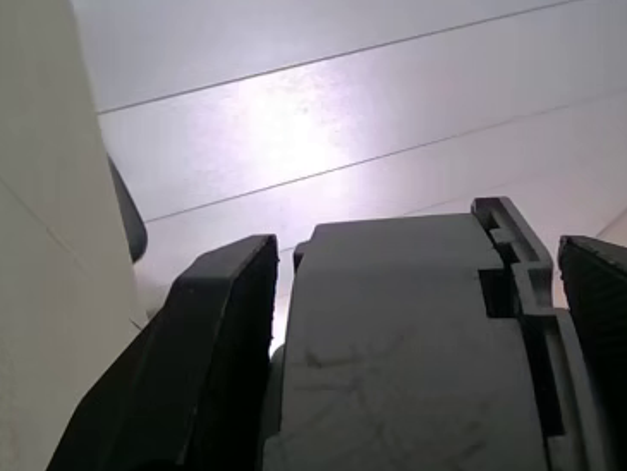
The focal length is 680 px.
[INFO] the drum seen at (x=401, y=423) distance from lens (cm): 7.1
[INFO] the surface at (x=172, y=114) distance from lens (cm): 99.2
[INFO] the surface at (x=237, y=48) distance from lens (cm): 91.0
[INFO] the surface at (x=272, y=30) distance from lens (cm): 89.2
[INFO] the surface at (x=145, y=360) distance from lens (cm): 6.9
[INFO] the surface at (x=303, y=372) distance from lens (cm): 7.6
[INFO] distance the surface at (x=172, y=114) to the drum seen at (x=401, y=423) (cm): 96.6
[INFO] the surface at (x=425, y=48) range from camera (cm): 98.4
